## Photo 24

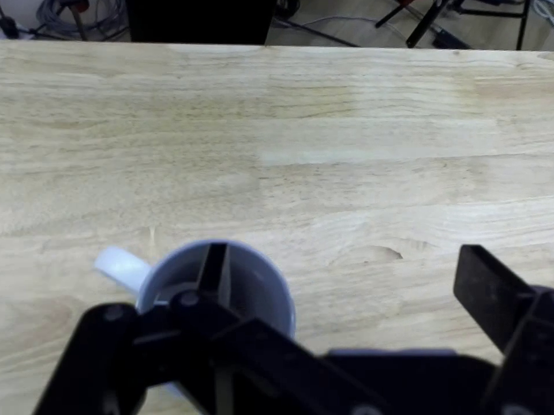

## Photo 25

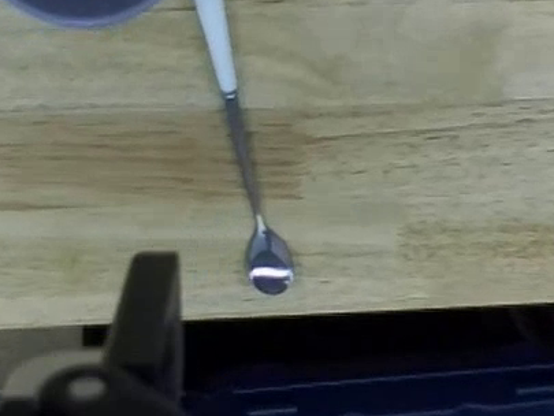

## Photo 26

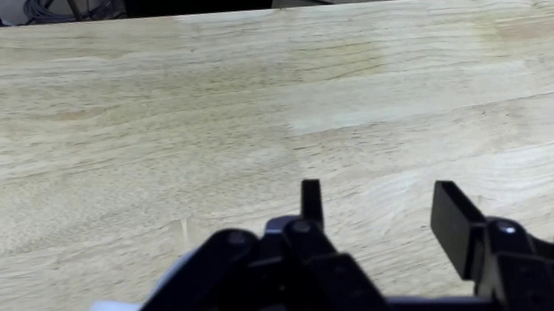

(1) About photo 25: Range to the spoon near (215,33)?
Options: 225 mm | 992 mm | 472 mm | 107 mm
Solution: 472 mm
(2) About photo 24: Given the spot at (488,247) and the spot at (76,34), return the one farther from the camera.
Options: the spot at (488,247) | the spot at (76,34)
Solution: the spot at (76,34)
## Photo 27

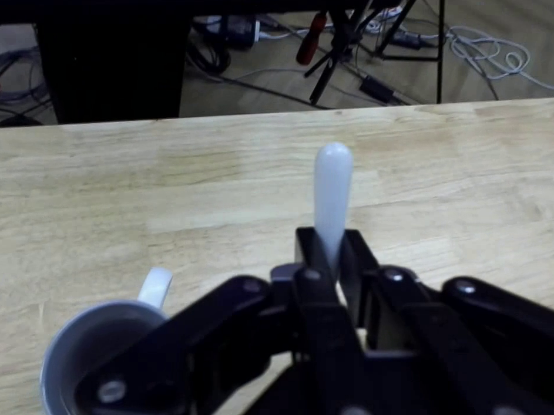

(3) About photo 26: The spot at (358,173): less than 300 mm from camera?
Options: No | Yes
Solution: No
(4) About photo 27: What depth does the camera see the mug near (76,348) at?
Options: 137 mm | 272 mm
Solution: 272 mm
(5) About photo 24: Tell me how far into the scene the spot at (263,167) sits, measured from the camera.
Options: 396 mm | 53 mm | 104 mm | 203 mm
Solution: 396 mm
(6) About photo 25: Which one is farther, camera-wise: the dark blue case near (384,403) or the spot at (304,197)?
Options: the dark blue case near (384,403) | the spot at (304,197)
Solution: the dark blue case near (384,403)
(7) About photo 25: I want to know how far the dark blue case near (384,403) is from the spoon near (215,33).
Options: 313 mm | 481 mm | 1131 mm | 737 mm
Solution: 481 mm
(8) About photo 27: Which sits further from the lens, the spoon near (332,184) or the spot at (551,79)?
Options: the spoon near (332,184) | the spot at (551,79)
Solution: the spot at (551,79)
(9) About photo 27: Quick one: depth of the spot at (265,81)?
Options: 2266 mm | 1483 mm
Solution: 1483 mm
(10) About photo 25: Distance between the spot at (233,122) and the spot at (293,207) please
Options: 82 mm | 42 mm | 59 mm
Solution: 59 mm
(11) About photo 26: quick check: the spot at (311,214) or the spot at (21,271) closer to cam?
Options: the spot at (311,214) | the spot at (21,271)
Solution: the spot at (311,214)
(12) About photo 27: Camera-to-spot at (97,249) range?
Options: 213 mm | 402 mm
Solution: 402 mm
